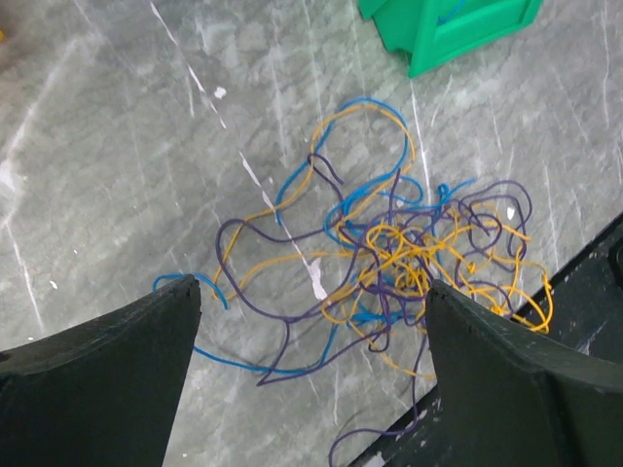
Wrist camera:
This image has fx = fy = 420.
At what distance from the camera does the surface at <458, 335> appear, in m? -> It's 0.110 m away.
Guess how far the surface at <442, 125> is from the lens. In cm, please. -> About 31.6 cm.
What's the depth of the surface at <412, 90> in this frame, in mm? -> It's roughly 307 mm from the lens.
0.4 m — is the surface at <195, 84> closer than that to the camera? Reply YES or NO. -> YES
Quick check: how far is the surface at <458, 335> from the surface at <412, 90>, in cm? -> About 24.0 cm.
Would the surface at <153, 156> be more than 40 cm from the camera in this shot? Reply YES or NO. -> NO
